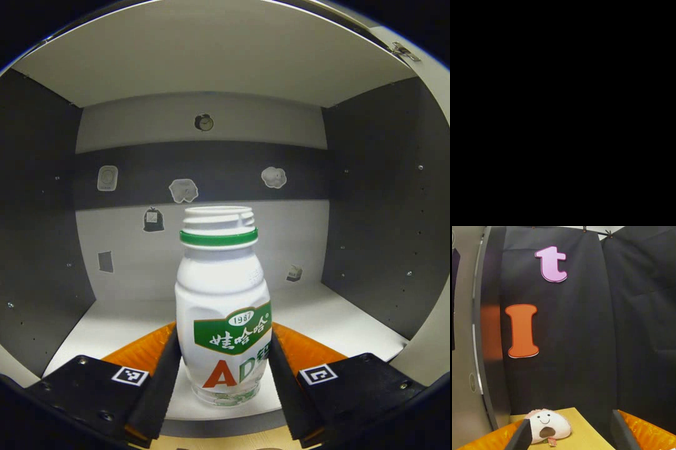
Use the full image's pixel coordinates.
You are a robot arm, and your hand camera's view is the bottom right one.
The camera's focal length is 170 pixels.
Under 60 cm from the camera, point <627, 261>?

No.

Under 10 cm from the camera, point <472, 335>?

No.

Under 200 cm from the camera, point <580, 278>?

Yes.

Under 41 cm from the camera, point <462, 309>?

Yes.

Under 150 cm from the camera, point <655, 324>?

Yes.

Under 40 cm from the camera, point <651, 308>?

No.

